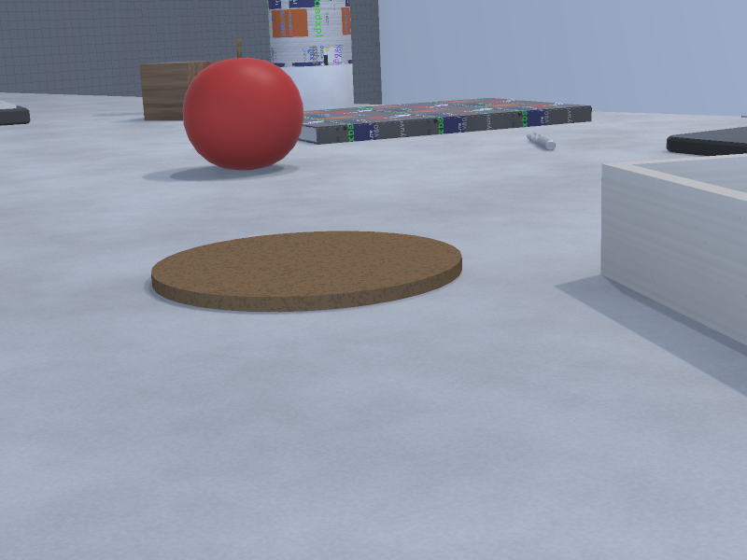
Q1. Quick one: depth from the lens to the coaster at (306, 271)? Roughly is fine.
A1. The depth of the coaster at (306, 271) is 31 centimeters.

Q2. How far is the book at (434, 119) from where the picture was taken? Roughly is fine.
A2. The depth of the book at (434, 119) is 72 centimeters.

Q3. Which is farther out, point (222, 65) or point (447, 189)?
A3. Depth comparison of point (222, 65) and point (447, 189): the farther is point (222, 65).

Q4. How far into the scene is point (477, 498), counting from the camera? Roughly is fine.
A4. The z-distance from the camera to point (477, 498) is 16 centimeters.

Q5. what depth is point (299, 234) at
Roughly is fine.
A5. Point (299, 234) is at a depth of 36 centimeters.

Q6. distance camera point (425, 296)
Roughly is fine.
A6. The estimated depth of point (425, 296) from the camera is 29 centimeters.

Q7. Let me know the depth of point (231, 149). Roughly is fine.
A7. The distance between the lens and point (231, 149) is 55 centimeters.

